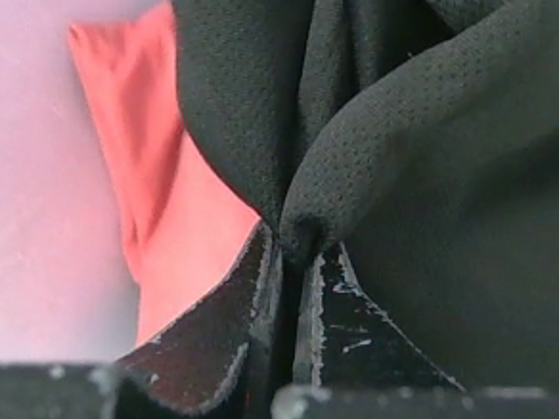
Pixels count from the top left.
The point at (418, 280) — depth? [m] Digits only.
0.170
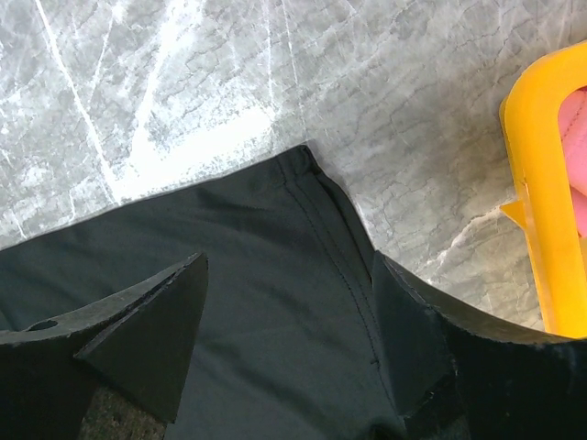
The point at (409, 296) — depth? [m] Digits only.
0.097
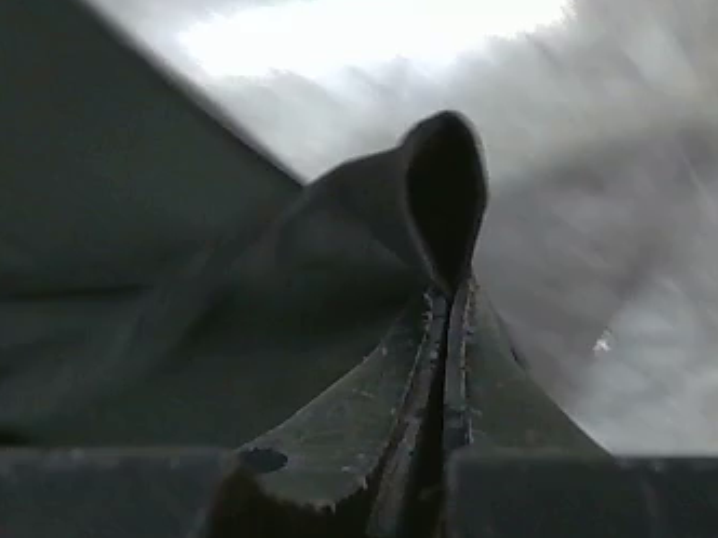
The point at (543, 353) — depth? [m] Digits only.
0.281
